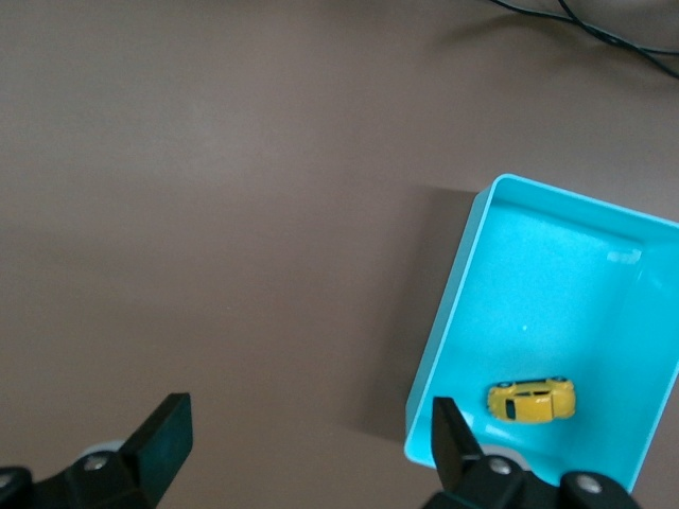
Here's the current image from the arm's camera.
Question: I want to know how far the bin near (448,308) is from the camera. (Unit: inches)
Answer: 17.6in

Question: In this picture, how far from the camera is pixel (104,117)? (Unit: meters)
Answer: 0.541m

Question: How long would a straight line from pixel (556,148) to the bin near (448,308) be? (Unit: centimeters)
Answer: 25.1cm

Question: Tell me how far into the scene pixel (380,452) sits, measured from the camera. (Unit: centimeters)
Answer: 54.7cm

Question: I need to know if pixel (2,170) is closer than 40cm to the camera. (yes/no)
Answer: No

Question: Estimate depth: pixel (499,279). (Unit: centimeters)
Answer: 52.1cm

